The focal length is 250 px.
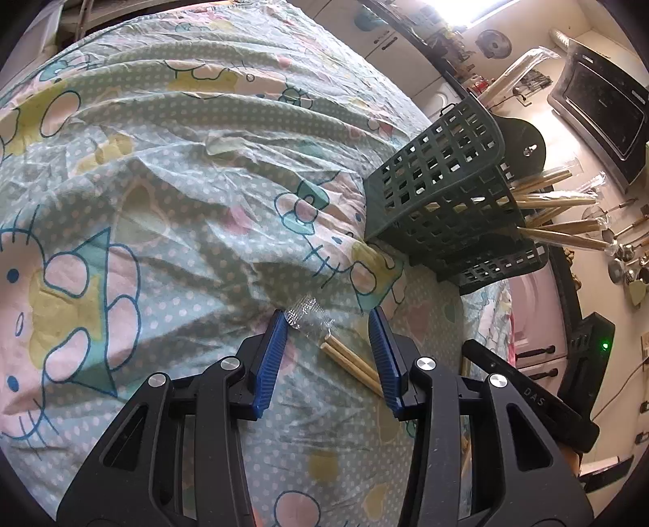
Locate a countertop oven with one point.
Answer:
(600, 110)

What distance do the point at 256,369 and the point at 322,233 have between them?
0.10m

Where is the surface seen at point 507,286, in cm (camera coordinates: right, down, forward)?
(39.9, 6.1, 43.7)

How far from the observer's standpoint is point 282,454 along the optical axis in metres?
0.09

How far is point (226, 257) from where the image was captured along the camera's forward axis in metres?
0.11

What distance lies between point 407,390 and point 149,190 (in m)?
0.13

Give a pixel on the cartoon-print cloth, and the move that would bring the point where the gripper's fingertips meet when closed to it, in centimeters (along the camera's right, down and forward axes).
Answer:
(162, 183), offset (-7.6, -7.0, -3.4)

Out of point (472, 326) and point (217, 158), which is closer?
point (217, 158)

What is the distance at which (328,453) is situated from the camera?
0.337 feet

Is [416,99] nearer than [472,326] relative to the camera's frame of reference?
No

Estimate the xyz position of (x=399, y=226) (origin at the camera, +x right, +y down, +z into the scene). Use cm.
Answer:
(5.4, -2.3, 17.3)

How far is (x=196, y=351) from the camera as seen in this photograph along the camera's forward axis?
8.7 cm

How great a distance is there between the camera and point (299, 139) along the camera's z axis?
0.574ft

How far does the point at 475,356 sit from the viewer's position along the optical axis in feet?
0.64

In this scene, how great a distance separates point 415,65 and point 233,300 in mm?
1702

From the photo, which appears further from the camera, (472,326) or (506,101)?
(506,101)

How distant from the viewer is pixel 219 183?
120mm

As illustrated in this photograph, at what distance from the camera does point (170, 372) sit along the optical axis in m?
0.08

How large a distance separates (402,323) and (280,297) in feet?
0.32

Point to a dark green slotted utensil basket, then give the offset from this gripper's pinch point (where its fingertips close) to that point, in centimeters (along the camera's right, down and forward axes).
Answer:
[442, 191], offset (7.3, -7.6, 0.6)
